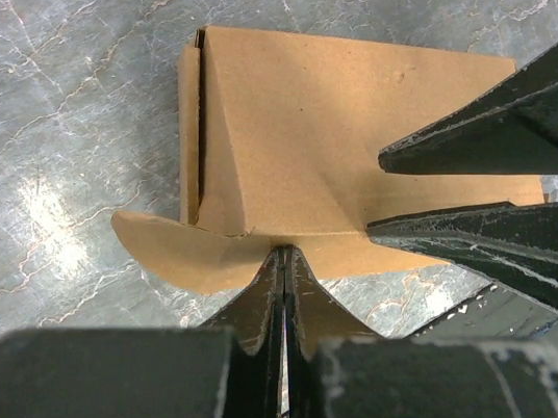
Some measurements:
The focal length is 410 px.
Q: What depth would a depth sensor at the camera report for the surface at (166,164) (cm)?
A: Close to 21.4 centimeters.
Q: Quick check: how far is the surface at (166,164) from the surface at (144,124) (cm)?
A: roughly 2.3 centimeters
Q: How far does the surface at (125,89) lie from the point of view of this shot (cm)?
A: The surface at (125,89) sits about 20.3 centimeters away.
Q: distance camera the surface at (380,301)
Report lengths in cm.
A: I'd say 27.0 centimeters.
